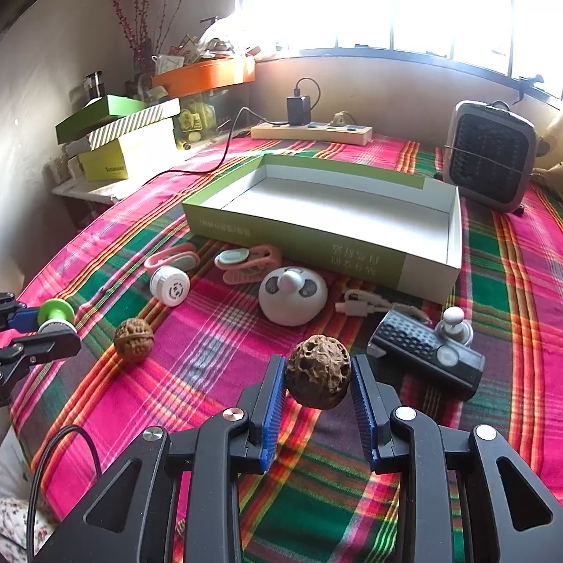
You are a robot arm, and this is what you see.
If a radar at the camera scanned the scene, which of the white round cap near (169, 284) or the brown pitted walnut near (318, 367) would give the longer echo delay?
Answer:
The white round cap
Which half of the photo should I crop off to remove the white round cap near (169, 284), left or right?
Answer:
Left
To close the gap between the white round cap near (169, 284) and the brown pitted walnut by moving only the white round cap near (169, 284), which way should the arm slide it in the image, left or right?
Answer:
Right
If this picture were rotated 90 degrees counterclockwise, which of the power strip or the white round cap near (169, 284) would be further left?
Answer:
The power strip
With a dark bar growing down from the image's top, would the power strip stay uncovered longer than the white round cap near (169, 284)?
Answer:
No
